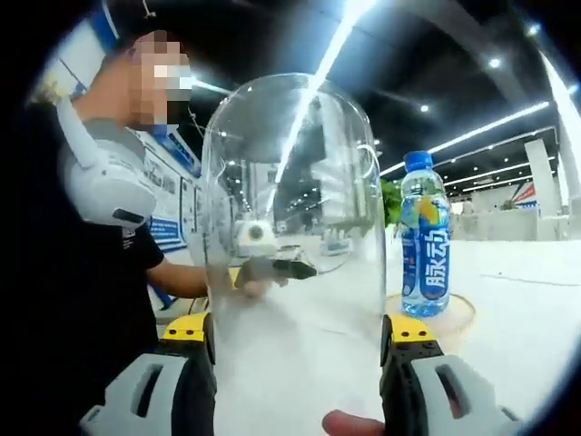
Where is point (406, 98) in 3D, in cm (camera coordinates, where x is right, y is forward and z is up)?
(165.9, 214.4, 192.9)

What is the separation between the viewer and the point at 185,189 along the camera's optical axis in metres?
3.001

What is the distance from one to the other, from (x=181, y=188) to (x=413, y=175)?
133.96 inches

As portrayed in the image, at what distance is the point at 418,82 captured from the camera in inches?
68.11

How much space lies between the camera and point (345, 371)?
0.135 meters

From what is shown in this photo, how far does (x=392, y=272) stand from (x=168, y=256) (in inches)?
105.30

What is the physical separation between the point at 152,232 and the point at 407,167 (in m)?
2.454

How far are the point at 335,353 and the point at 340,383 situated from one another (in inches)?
1.93

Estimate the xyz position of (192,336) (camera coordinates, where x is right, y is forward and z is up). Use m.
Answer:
(-0.051, 0.070, -0.054)

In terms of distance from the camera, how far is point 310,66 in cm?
180.9

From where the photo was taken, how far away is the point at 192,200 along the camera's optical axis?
3336 mm

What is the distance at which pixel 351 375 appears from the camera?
0.126 metres

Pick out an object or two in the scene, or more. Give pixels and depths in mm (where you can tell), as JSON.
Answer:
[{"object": "clear glass dome cover", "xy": [292, 209]}, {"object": "blue Mizone bottle", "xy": [425, 236], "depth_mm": 183}]

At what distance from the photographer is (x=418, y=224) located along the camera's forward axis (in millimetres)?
190

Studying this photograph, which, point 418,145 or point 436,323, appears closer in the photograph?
point 436,323

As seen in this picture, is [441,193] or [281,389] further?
[441,193]

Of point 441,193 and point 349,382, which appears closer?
point 349,382

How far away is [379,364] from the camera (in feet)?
0.440
